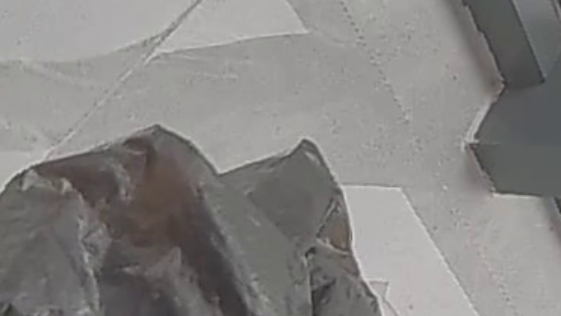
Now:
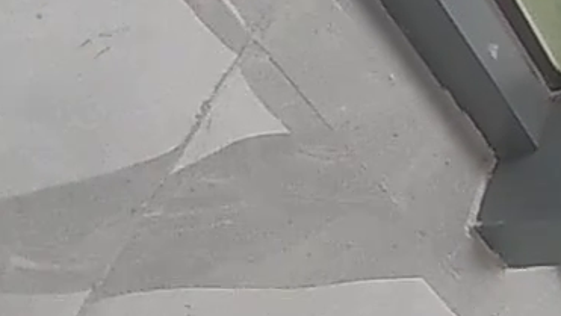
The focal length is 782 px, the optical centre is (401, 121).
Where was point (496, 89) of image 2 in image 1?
[515, 15]
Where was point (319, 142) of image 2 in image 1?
[335, 26]
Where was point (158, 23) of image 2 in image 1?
out of view
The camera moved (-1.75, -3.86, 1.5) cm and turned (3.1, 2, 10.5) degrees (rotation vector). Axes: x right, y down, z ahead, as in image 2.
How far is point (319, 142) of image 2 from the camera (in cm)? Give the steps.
Match in image 1: (335, 26)
Lens distortion: small
Corrected for the turn = (335, 26) rotated by (-3.1, -2, -10.5) degrees = (296, 84)
Parallax in y = 84 − 142 = -58 px
Pixels from centre = 84 − 121 = -37 px
Depth = (focal length × move down − pixels from centre × move ahead) ÷ parallax = (782 × (-3.86) − (-37) × 1.5) ÷ (-58) = (-3018.52 − (-55.5)) ÷ (-58) = -2963.02 ÷ (-58) = 51.1 cm
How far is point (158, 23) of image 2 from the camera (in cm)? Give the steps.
Match in image 1: out of view, so can't triangulate
Depth by eye ≈ 41.4 cm
